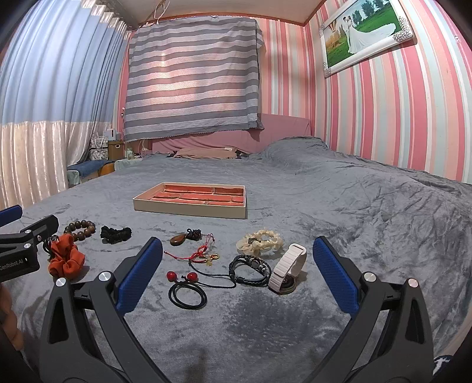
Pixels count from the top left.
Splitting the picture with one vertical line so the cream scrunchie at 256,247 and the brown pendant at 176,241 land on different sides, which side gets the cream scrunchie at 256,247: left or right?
right
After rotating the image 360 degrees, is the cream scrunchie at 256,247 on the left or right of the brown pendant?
right
